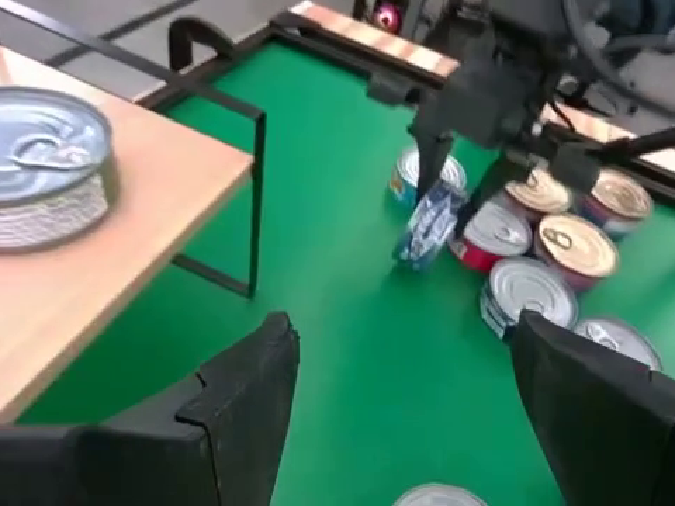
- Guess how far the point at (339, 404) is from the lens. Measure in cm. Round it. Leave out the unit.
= 35
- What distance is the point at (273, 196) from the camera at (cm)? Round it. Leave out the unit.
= 49
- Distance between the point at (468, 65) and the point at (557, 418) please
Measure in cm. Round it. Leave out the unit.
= 28
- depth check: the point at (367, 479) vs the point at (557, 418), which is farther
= point at (367, 479)
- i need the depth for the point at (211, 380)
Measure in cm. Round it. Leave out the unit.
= 7
